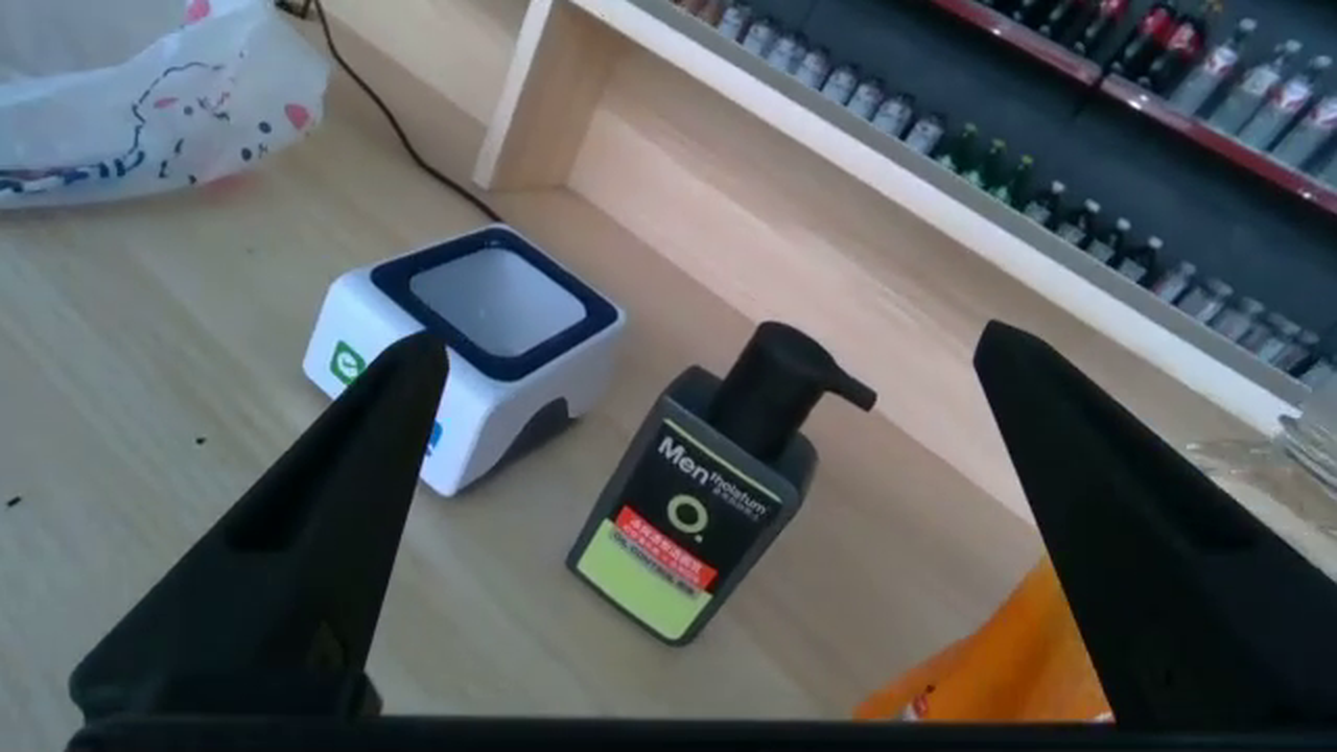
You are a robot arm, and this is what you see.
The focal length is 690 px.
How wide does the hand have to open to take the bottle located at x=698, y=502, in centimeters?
The bottle located at x=698, y=502 is roughly 6.0 centimeters across.

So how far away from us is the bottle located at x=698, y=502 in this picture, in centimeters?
From where the picture was taken, the bottle located at x=698, y=502 is about 24.3 centimeters away.

